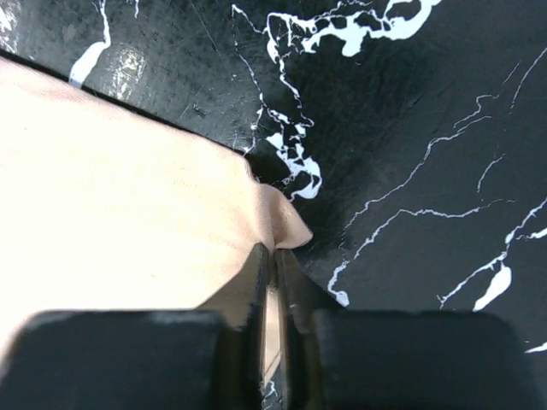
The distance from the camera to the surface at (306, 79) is 12.5 centimeters.
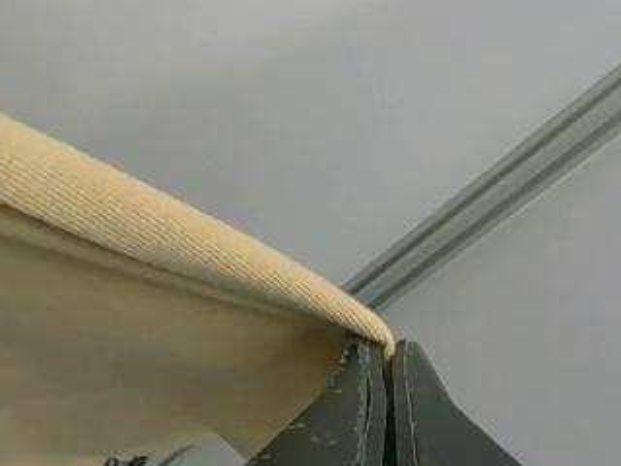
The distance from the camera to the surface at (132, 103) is 53.0 centimeters.
